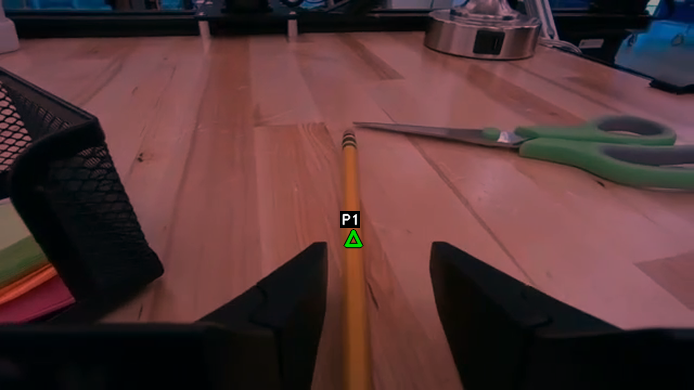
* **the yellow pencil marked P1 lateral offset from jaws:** left: 1 cm
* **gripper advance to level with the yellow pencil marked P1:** 2 cm
